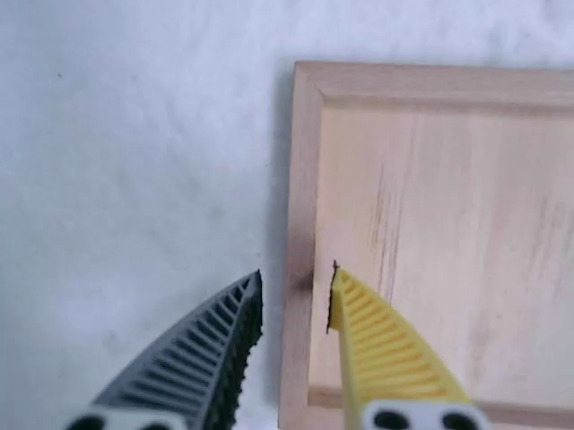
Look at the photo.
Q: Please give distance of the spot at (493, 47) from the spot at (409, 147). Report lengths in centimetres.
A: 4 cm
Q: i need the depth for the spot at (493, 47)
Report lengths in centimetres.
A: It's about 12 cm away.
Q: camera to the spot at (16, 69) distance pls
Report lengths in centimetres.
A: About 13 cm.
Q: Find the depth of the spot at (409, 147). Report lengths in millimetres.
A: That's 128 mm.
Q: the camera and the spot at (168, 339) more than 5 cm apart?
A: yep
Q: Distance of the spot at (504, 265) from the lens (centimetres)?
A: That's 13 cm.
